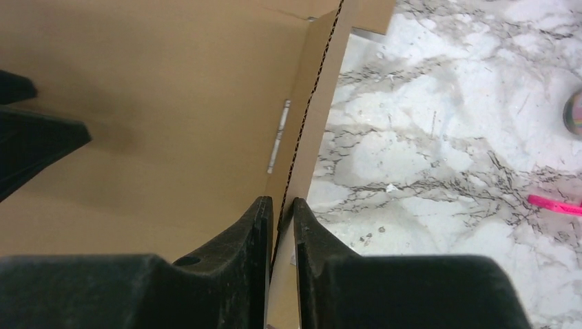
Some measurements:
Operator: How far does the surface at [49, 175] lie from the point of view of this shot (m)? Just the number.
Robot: 0.224
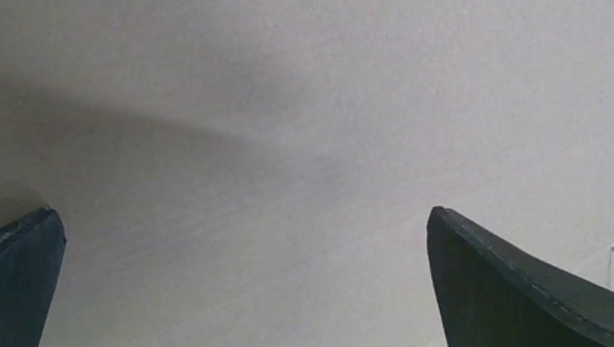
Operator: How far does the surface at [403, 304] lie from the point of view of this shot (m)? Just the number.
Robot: 0.229
